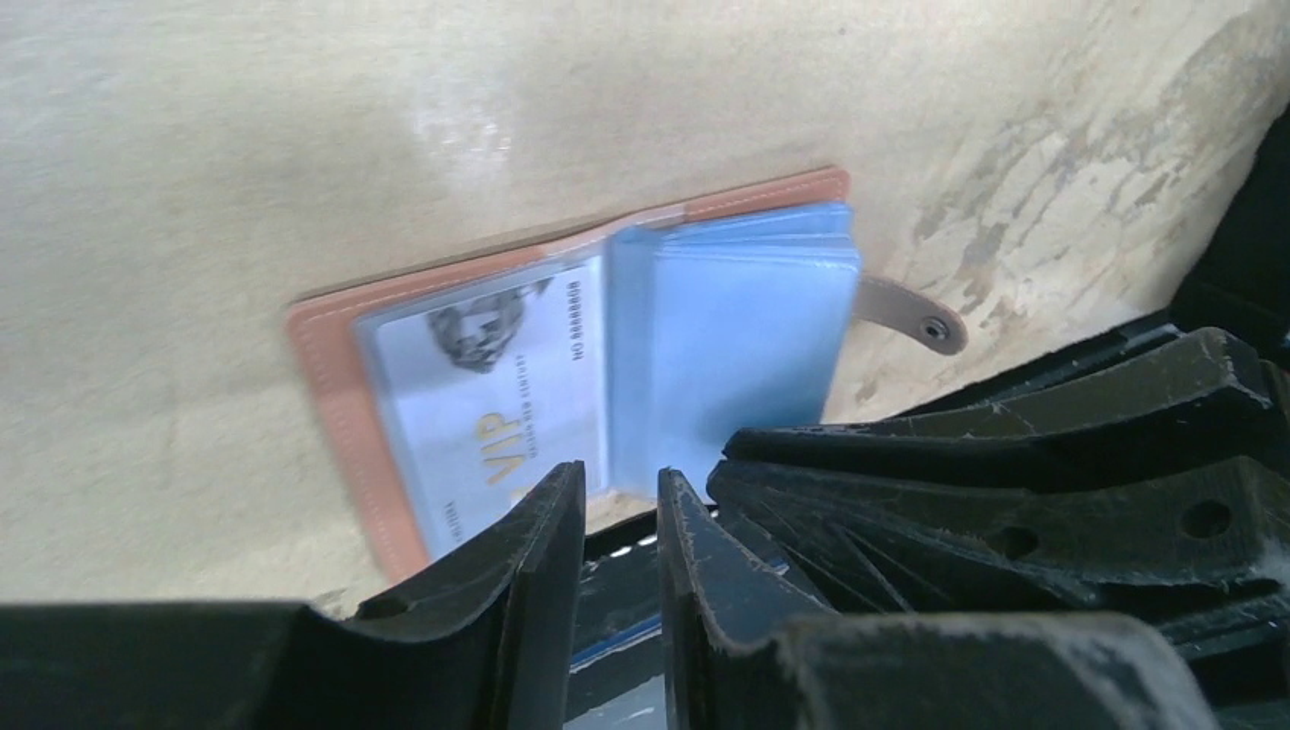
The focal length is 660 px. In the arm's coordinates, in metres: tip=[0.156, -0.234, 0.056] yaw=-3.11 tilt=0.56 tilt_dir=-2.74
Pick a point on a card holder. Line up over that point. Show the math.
Card holder: at (476, 358)
Spot straight below the gripper: (544, 376)
Offset right in the image ≈ -0.018 m
Offset up in the image ≈ 0.013 m
Image right, in the arm's axes = (cos(yaw), sin(yaw)) = (cos(-3.11), sin(-3.11)) = (-1.000, -0.032)
Image up, in the arm's axes = (-sin(yaw), cos(yaw)) = (0.032, -1.000)
Move = offset right × image right + offset up × image up = -0.018 × (-1.000, -0.032) + 0.013 × (0.032, -1.000) = (0.018, -0.012) m
Goal = tip + move = (0.156, -0.234) + (0.018, -0.012) = (0.174, -0.246) m
Length of the move = √(0.018² + (-0.012)²) = 0.022 m
Lined up to begin with (within 0.02 m)? 0.022 ≥ 0.02, so no
